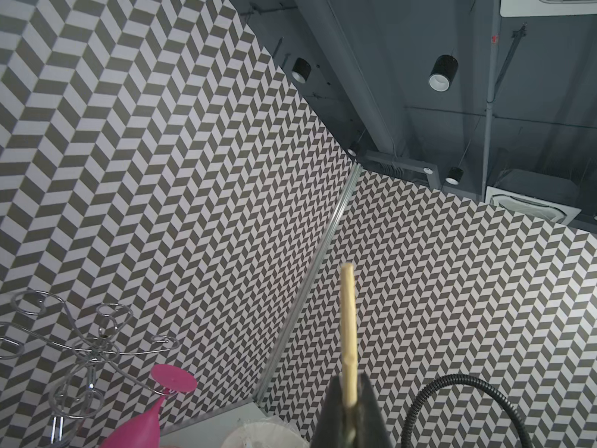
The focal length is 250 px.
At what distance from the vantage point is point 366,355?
2.432 ft

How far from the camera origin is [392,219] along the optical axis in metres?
0.803

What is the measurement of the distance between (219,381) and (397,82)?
2.455 m

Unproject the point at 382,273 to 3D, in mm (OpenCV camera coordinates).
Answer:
(279, 152, 777)

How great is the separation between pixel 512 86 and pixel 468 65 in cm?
40.0

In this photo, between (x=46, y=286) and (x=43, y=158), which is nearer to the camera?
(x=43, y=158)

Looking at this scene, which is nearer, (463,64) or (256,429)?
(256,429)

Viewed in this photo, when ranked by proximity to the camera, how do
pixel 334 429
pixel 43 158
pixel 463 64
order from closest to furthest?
pixel 334 429
pixel 43 158
pixel 463 64

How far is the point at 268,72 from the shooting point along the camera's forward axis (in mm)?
605

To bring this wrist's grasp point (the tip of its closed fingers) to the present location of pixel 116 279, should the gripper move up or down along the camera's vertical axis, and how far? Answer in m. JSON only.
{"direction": "down", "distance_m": 0.046}

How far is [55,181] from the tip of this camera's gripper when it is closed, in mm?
519

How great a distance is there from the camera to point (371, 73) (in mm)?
2054

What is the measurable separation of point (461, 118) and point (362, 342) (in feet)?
7.257

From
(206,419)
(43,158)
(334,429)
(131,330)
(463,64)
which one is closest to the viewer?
(334,429)

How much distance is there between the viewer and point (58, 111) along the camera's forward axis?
419 mm

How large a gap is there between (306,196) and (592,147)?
8.349 feet

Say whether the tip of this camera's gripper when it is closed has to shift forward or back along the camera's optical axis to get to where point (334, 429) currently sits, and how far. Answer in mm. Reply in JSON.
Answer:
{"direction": "back", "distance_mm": 33}

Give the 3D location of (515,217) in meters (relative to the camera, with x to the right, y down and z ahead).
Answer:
(0.594, -0.020, 0.604)

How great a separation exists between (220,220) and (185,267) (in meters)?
0.125

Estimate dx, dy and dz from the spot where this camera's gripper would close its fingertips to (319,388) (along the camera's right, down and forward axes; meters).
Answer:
(0.058, 0.458, 0.714)

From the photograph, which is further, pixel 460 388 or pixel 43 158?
pixel 460 388

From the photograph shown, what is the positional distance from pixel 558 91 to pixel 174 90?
7.883 ft

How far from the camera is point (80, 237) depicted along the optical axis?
0.474 metres

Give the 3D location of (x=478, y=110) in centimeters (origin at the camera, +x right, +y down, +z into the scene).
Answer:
(150.3, -88.9, 192.8)

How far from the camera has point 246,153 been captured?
0.626 m

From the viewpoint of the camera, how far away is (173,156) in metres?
0.528

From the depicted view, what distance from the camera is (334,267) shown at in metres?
0.883
